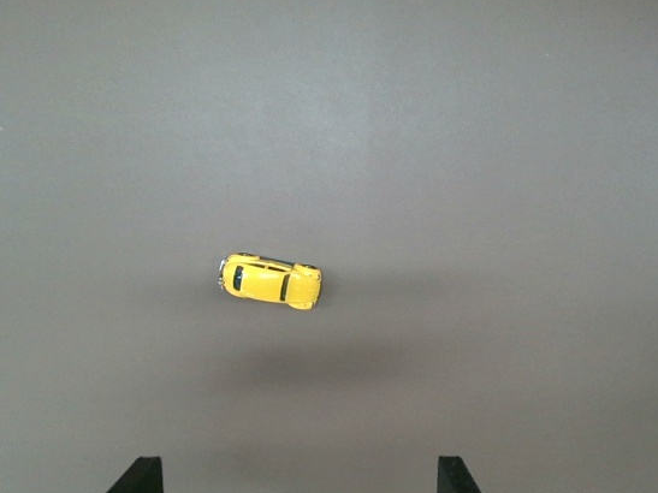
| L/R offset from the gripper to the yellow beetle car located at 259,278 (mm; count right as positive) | -65 |
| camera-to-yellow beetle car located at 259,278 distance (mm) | 485 |
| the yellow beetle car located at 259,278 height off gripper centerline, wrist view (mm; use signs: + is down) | -46 |
